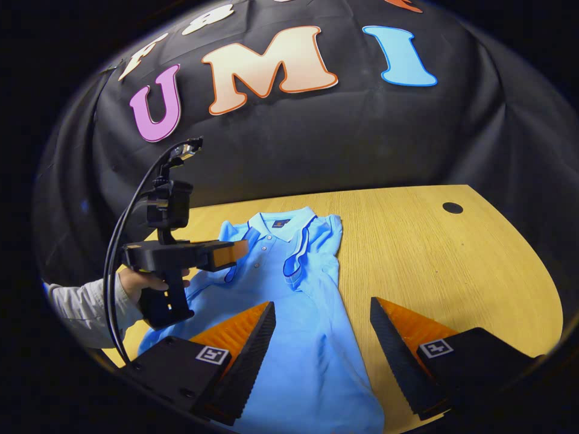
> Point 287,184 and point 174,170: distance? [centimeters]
It comes to 40.1 centimeters.
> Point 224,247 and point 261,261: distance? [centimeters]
It comes to 11.6 centimeters.
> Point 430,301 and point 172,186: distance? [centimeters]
It comes to 38.4 centimeters.
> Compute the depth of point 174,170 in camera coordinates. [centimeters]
That's 55.8 centimeters.
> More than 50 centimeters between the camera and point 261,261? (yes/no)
no
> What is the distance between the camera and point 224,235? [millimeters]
Looks like 428 millimeters.
